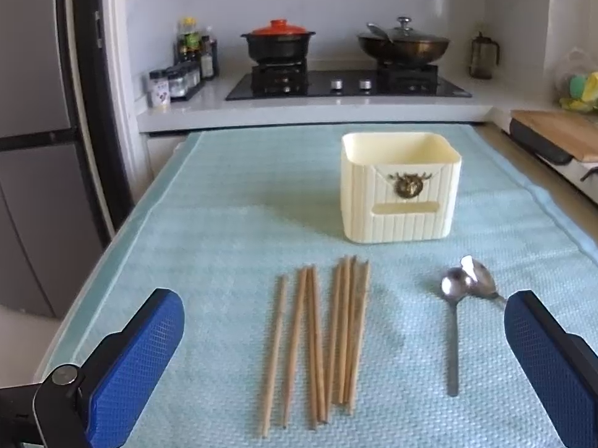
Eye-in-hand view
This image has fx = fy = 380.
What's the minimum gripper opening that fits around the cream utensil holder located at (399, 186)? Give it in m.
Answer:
0.162
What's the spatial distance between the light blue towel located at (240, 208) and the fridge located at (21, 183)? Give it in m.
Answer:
0.929
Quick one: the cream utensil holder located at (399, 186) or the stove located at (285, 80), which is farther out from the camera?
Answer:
stove
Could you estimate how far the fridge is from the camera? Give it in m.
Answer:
0.925
